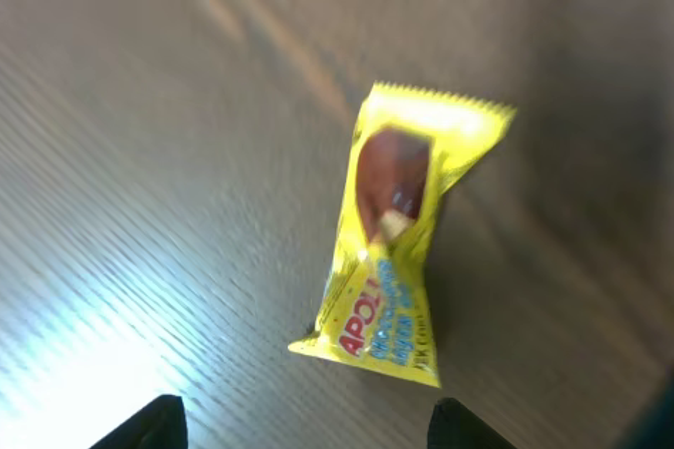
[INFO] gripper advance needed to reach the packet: 4 inches.
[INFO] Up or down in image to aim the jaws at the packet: Up.
